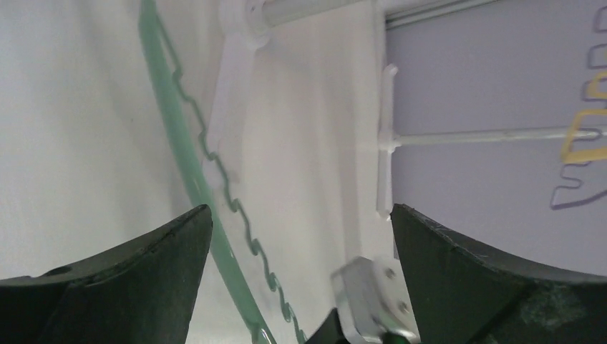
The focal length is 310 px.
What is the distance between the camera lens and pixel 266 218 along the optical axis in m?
0.381

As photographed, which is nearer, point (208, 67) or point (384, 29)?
point (208, 67)

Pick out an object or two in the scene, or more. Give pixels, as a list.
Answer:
- green hanger (182, 158)

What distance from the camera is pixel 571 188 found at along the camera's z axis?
25.90 inches

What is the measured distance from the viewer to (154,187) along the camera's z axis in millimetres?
256

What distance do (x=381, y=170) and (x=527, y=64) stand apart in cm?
39.3

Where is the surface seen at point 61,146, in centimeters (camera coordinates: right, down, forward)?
(-16.1, -1.8, 20.2)

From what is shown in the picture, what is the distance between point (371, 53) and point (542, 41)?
36.7cm

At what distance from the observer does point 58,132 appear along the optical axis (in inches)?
7.88

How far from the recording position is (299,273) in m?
0.443

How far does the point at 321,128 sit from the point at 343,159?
0.094m

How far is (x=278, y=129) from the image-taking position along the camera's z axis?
15.78 inches

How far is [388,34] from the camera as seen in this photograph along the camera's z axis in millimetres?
816

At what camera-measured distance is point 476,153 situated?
0.744 m

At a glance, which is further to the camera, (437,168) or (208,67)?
(437,168)

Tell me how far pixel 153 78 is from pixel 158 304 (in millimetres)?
217

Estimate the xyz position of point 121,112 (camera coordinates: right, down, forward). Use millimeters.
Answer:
(-141, -47, 234)

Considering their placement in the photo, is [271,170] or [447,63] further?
[447,63]
